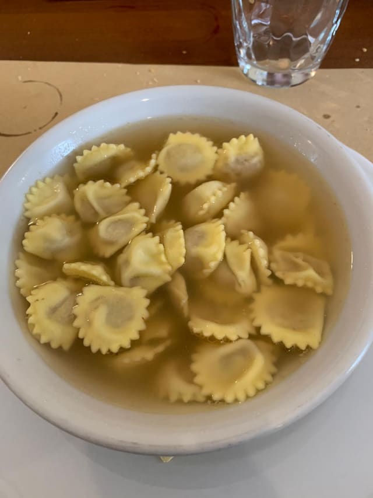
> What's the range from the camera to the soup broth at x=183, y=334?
about 34.4 centimeters
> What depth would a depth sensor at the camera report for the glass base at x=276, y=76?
about 49.1 centimeters
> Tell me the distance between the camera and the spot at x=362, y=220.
about 34.3 centimeters
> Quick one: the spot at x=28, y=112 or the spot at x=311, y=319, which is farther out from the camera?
the spot at x=28, y=112
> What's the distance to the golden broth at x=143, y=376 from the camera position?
about 33.2 centimeters
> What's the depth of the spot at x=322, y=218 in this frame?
about 37.4 centimeters
